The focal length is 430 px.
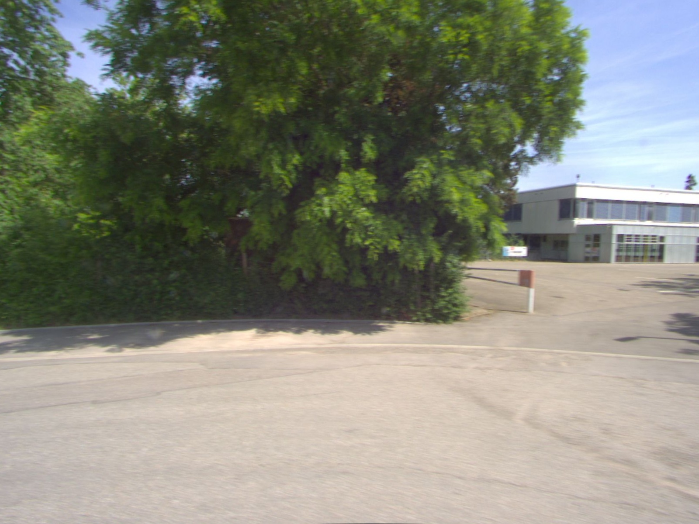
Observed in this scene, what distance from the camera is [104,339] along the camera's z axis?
823cm

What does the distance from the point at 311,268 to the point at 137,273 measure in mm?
3901

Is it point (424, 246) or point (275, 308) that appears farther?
point (275, 308)

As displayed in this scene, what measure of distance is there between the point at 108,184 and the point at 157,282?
2166 millimetres

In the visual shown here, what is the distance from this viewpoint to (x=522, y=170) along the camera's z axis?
38.8 ft

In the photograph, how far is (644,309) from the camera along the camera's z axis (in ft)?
35.7

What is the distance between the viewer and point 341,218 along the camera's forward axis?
8.20 metres

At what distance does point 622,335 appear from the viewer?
794cm

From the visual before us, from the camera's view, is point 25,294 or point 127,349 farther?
point 25,294

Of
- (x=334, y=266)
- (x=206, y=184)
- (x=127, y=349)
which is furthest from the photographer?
(x=206, y=184)

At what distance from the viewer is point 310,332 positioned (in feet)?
28.6

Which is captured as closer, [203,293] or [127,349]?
[127,349]

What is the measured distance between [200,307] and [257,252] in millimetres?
1782

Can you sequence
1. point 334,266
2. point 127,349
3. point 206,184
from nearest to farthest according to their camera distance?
point 127,349 → point 334,266 → point 206,184

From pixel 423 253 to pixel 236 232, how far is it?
517cm

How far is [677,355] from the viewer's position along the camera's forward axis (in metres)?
6.57

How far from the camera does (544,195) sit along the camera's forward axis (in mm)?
49145

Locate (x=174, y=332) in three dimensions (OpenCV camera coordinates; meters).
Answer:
(-3.50, 1.38, 8.78)

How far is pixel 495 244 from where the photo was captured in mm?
11306

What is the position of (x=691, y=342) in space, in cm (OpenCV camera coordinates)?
(601, 136, 723)

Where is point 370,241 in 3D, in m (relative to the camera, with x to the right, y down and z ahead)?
(0.40, -0.37, 8.13)

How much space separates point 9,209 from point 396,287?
31.1 feet

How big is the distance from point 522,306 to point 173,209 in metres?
9.26
